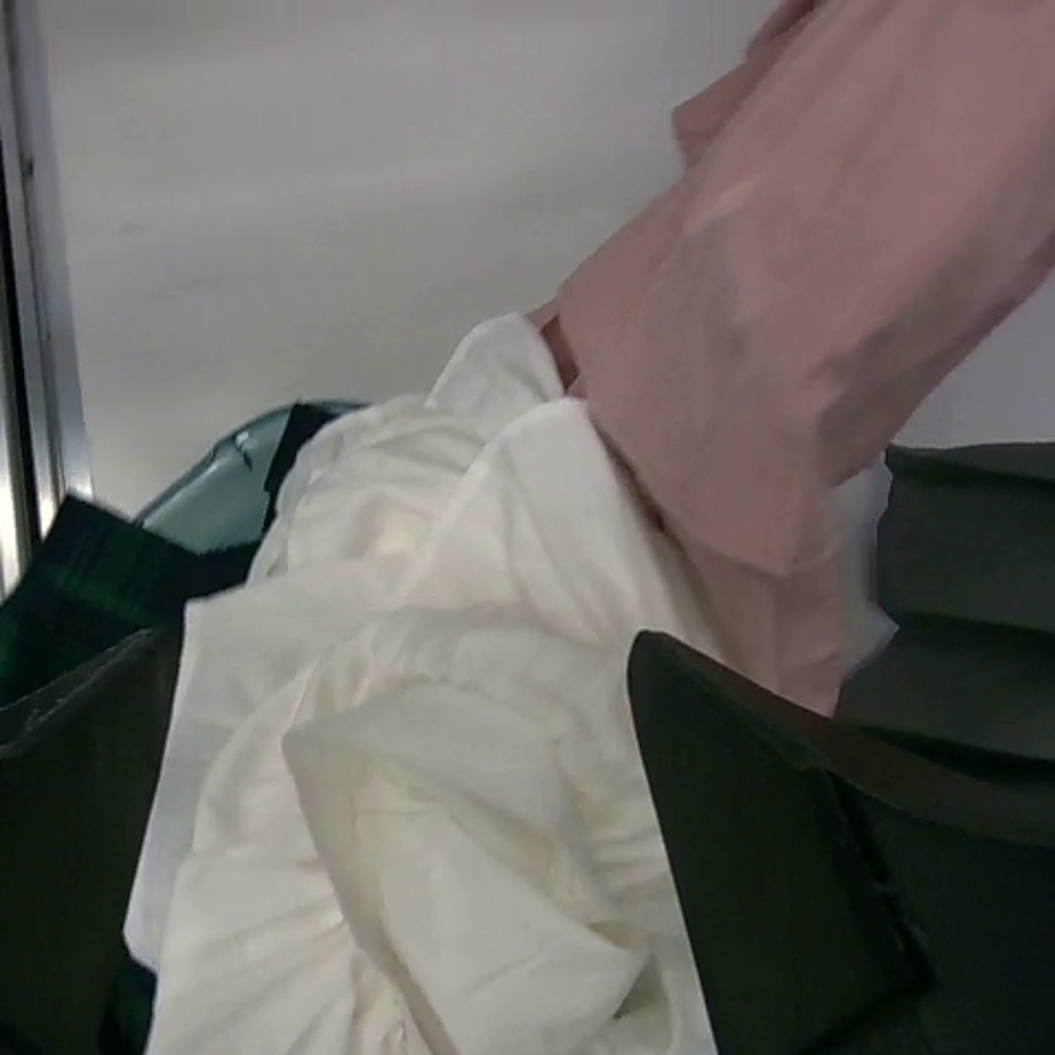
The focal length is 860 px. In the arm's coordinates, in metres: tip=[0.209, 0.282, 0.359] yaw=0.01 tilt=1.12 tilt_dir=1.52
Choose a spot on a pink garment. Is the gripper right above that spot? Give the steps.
Pink garment: pixel (897, 170)
Where the gripper would land: (347, 699)
Gap right in the image ~ 0.100 m
Gap up in the image ~ 0.097 m
Image right, in the arm's axes = (cos(yaw), sin(yaw)) = (cos(0.01), sin(0.01)) = (1.000, 0.010)
Image up, in the arm's axes = (-sin(yaw), cos(yaw)) = (-0.010, 1.000)
Move = gap right * image right + gap up * image up = 0.100 * (1.000, 0.010) + 0.097 * (-0.010, 1.000) = (0.099, 0.098) m
Target = tip + move = (0.209, 0.282) + (0.099, 0.098) = (0.308, 0.380) m
Length of the move = sqrt(0.099**2 + 0.098**2) = 0.139 m
Lined up (within 0.02 m)? 0.139 >= 0.02, so no
